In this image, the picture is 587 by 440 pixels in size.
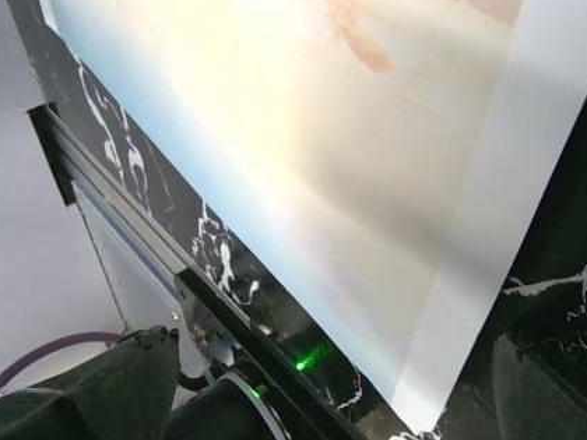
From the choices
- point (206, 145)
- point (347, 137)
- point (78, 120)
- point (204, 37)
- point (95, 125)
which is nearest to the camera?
point (347, 137)

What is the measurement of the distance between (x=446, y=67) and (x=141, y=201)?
27.9 centimetres

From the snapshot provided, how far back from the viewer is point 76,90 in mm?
378

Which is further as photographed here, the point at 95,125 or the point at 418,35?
the point at 95,125

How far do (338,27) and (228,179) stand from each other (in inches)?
4.11

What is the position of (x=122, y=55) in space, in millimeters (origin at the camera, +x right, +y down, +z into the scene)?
(-73, -71, 280)

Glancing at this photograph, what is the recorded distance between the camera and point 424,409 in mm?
188

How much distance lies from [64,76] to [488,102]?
1.082 feet

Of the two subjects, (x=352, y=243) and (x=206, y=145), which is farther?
(x=206, y=145)

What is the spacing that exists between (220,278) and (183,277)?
53mm

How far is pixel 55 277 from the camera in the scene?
0.575 metres

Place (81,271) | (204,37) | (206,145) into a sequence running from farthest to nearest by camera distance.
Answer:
(81,271), (206,145), (204,37)

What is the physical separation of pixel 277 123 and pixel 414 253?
0.203 ft

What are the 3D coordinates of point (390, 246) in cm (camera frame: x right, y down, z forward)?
(2.7, 0.7, 16.3)

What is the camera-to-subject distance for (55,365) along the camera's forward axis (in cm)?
63.1

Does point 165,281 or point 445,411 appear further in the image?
point 165,281

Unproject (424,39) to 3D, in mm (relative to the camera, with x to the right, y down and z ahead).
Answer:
(27, -36, 123)

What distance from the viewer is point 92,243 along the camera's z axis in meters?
0.582

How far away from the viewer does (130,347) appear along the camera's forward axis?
5.01 inches

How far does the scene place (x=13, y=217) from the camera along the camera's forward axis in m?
0.520

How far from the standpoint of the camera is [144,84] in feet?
0.893

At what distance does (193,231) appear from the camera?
0.316 meters
